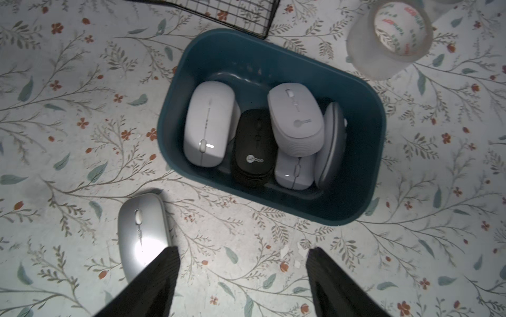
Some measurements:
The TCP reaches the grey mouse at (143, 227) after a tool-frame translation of 12.3 cm left, 7.7 cm down and 8.9 cm forward.
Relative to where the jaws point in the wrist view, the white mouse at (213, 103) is 4.2 cm up.
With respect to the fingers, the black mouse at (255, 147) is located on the right.
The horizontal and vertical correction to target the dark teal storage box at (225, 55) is 2.8 cm left and 9.3 cm up.
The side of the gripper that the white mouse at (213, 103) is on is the left.
